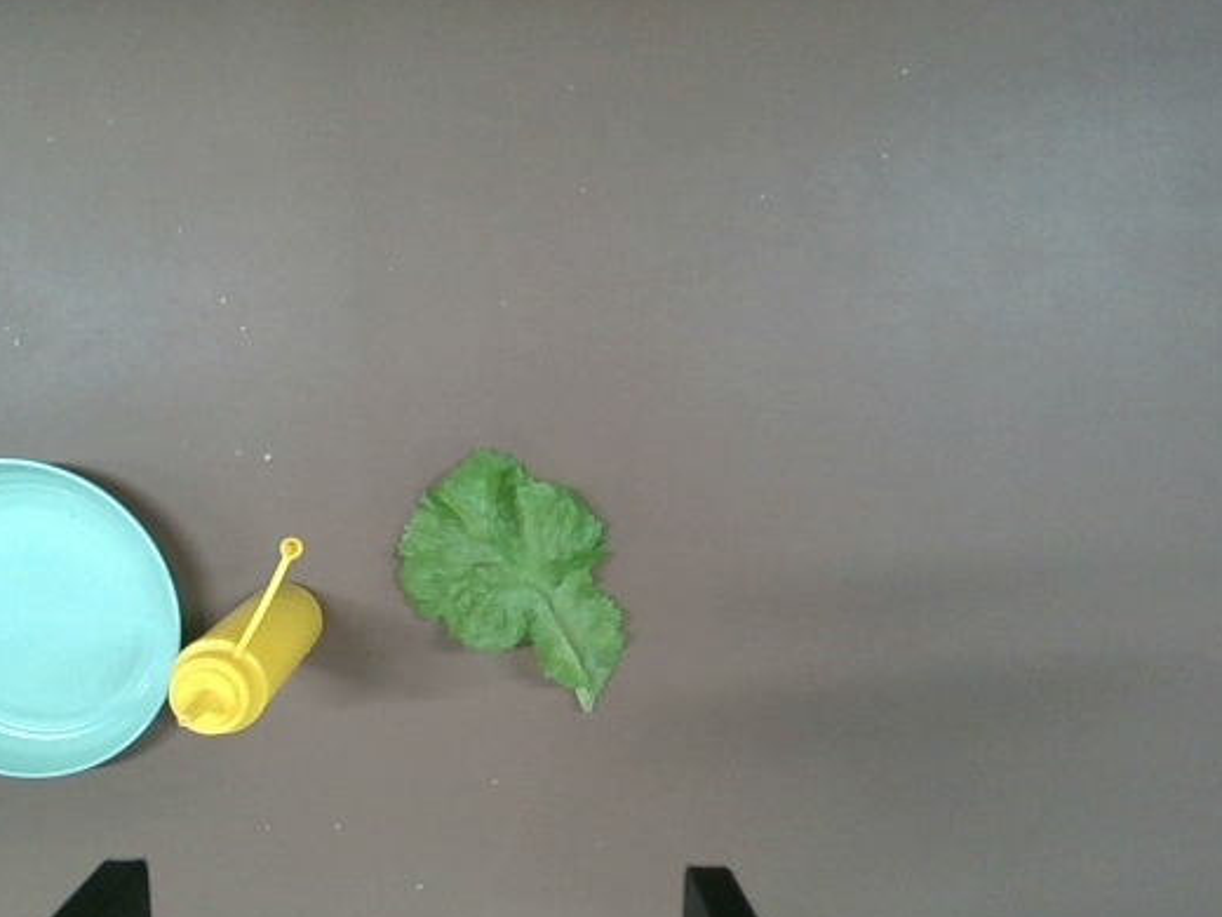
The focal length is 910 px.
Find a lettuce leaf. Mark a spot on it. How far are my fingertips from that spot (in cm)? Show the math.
Where the fingertips would meet: pixel (425, 888), depth ≈ 16.4 cm
Lettuce leaf: pixel (504, 546), depth ≈ 54.6 cm
Forward = object depth - fingertip depth = 54.6 - 16.4 = 38.2 cm
Right of the fingertips ≈ 2.2 cm
Down from the fingertips ≈ -6.6 cm
Straight-line distance = √(forward² + right² + down²) = √(38.2² + 2.2² + (-6.6)²) = 38.8 cm
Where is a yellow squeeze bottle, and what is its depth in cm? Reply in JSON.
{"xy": [231, 671], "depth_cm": 41.6}
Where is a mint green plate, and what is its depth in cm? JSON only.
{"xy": [17, 598], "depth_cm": 56.5}
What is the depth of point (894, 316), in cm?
52.9
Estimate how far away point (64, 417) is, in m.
0.550
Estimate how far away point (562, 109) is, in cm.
51.4
